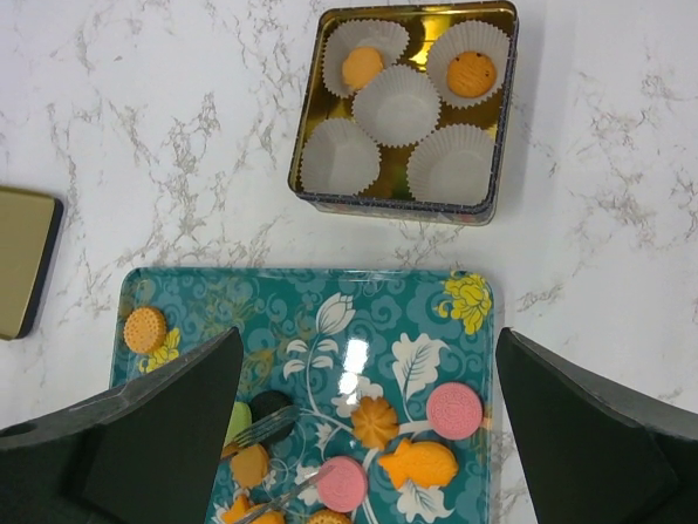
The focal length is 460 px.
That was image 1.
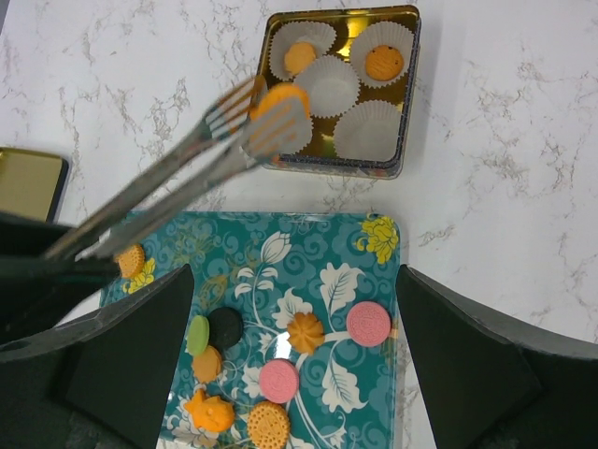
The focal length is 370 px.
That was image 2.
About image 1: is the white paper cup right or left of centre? right
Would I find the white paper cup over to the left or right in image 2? right
